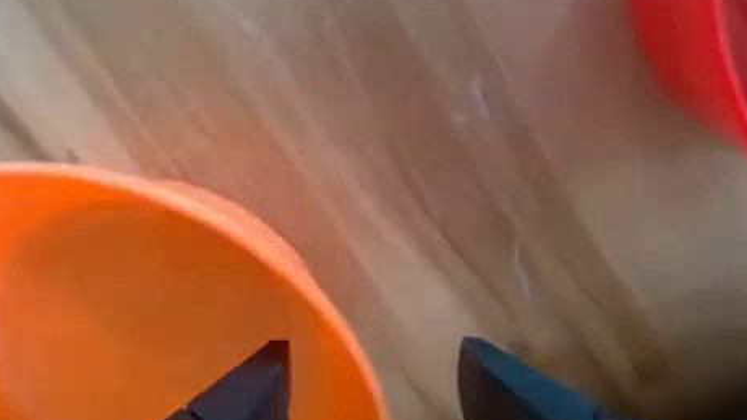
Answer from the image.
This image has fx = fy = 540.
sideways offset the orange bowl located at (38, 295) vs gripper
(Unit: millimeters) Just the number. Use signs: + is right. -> -89
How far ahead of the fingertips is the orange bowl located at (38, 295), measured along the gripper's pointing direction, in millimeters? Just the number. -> 36
